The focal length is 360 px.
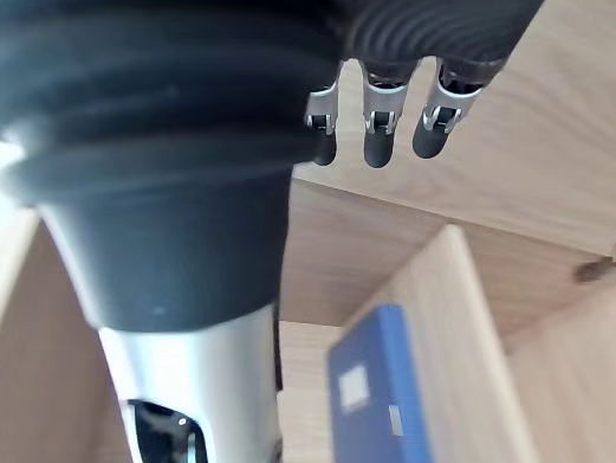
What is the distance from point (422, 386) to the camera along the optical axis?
412 millimetres

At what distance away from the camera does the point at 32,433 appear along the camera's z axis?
0.869ft

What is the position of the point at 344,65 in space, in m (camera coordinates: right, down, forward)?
(0.033, -0.148, 0.325)

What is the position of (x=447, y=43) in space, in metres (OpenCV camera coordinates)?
(0.033, -0.045, 0.087)

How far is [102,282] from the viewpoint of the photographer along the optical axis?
6.3 cm

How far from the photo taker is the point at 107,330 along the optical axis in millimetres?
68

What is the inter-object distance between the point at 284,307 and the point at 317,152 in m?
0.585

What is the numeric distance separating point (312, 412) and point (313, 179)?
0.420m

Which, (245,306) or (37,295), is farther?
(37,295)

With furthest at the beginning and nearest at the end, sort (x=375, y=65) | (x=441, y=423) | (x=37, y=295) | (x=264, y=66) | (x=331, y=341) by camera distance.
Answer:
(x=331, y=341) → (x=441, y=423) → (x=37, y=295) → (x=375, y=65) → (x=264, y=66)

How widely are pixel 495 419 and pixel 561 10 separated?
1.212 ft

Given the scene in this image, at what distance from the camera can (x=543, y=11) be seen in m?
0.311

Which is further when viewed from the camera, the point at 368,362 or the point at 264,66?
the point at 368,362

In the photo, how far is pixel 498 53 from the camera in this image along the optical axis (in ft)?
0.312

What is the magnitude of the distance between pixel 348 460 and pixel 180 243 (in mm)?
573

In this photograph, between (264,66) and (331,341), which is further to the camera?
(331,341)

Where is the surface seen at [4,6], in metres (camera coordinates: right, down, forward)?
(-0.038, -0.028, 0.046)

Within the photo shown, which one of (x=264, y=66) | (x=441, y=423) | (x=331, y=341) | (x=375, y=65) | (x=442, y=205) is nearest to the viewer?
(x=264, y=66)

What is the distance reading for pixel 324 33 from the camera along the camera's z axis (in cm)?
6.1

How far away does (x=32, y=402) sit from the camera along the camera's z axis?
0.260 metres

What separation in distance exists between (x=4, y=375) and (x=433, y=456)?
1.294ft

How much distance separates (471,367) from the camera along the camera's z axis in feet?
1.139
